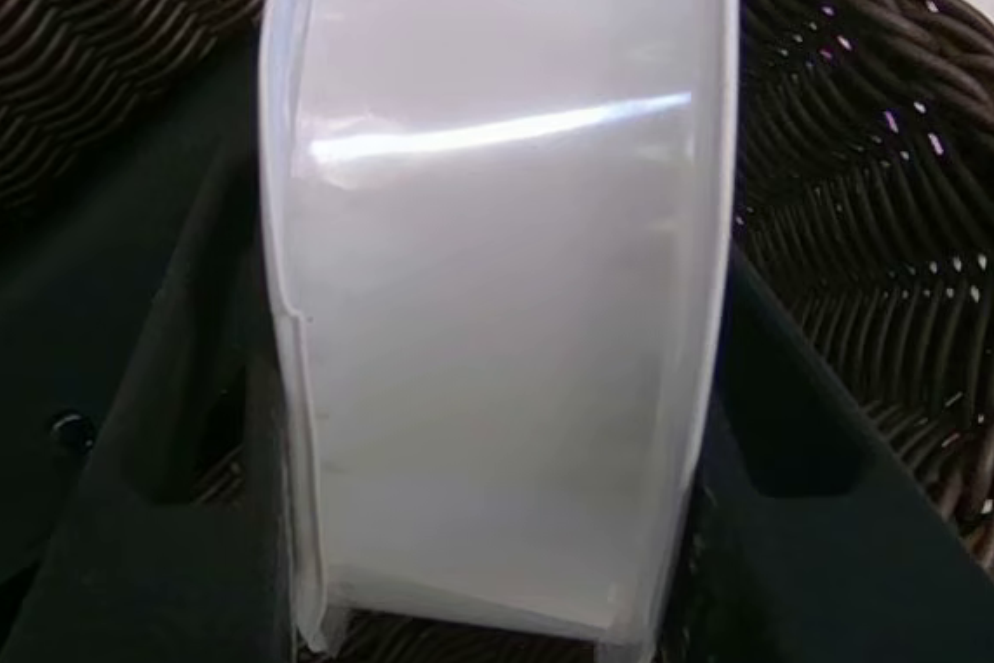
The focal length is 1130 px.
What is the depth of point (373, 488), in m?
0.14
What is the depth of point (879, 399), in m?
0.21
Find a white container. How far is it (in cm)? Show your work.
Pixel: (500, 6)
Opposite edges: (264, 189), (730, 206)
Apparent size = √((730 − 264)² + (206 − 189)²) = 466 px
Real size ≈ 5.0 cm
Depth = focal length × real size ÷ apparent size = 1130 × 5.0 ÷ 466 = 12.1 cm
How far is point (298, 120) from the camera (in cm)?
12.4
